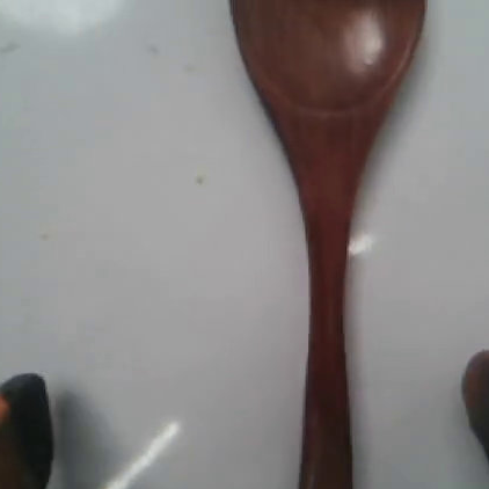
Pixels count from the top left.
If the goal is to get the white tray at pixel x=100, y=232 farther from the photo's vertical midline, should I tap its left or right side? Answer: right
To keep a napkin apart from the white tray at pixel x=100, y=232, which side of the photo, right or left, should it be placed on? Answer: right
